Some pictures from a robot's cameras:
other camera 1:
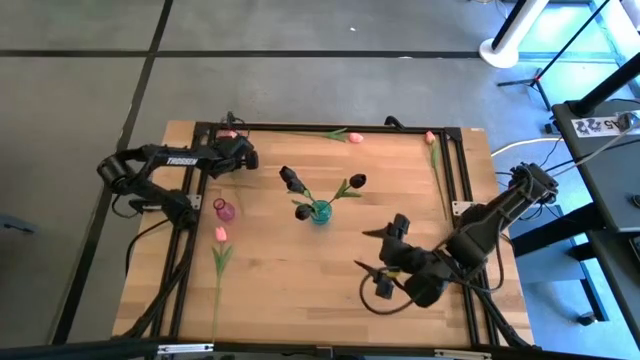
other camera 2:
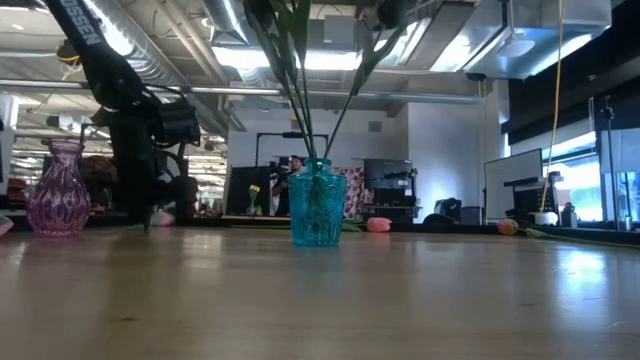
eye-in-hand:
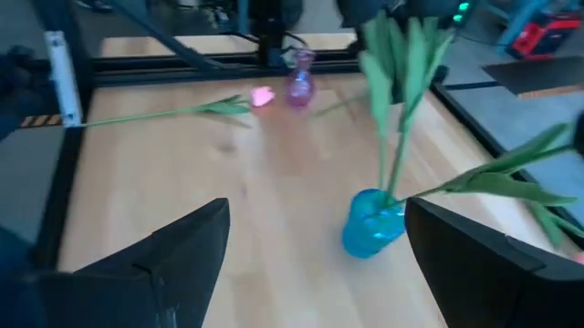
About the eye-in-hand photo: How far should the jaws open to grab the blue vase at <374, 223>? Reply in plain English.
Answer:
The breadth of the blue vase at <374, 223> is about 6.4 centimetres.
